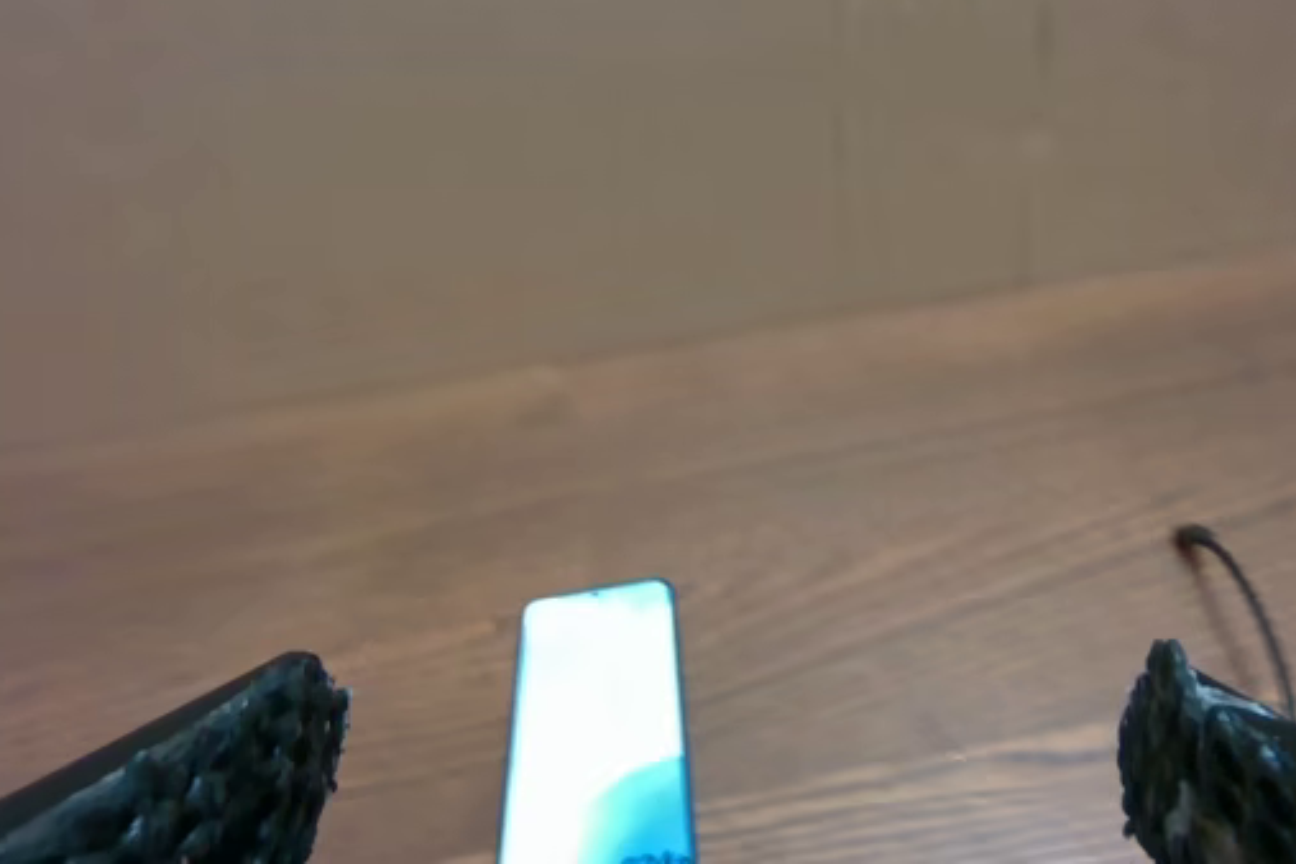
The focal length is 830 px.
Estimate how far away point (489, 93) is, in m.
0.533
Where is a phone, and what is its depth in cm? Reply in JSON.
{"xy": [596, 796], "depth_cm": 32.7}
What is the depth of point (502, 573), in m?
0.450
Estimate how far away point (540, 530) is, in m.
0.475
